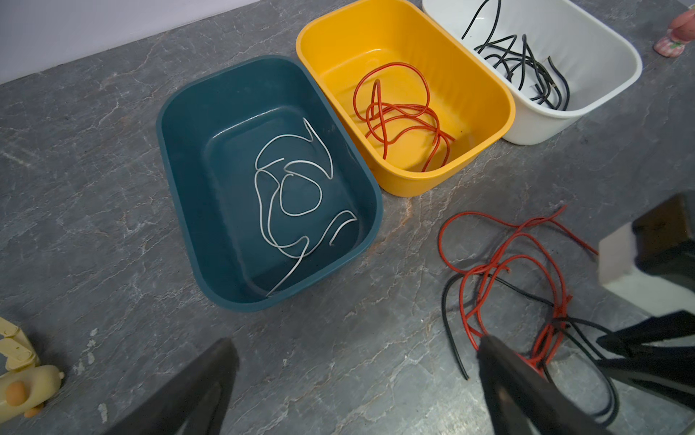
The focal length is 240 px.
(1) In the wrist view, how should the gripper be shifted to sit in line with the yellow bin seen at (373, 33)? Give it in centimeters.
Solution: right: 3.5 cm; up: 14.6 cm
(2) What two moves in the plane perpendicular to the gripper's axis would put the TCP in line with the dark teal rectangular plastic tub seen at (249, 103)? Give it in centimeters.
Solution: left: 12.5 cm; up: 6.6 cm
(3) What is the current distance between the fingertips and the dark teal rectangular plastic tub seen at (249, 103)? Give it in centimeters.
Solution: roughly 30.8 cm
